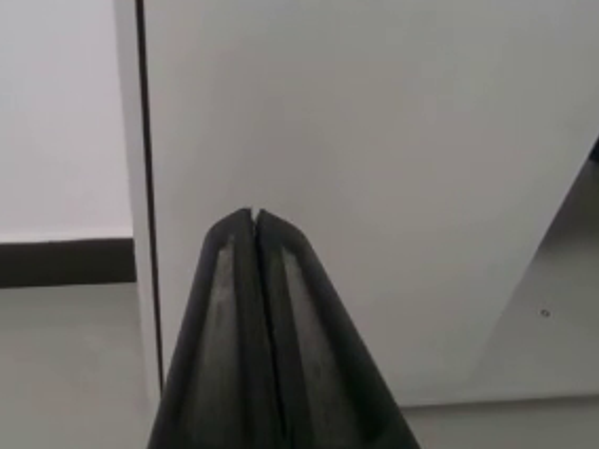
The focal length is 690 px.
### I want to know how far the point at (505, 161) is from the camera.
36.0 cm

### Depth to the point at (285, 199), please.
34.5 cm

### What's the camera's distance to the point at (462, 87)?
32.1 cm

